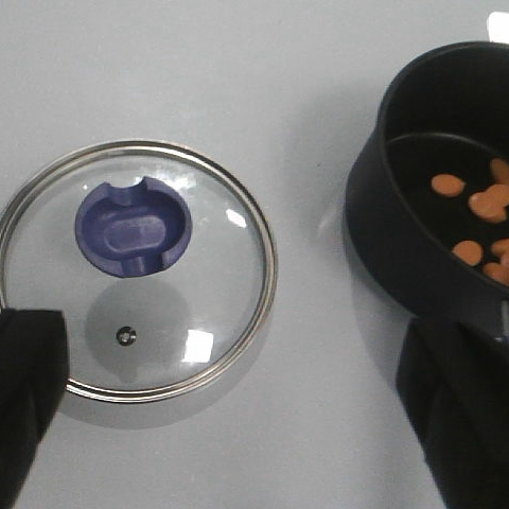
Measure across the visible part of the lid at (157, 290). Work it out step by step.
Physical size ≈ 17.1 cm
Edges: (42, 170), (230, 365)
Apparent size = sqrt((230 - 42)^2 + (365 - 170)^2) = 271 px
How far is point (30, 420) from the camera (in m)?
0.088
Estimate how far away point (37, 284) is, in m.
0.318
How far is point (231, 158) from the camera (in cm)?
37.1
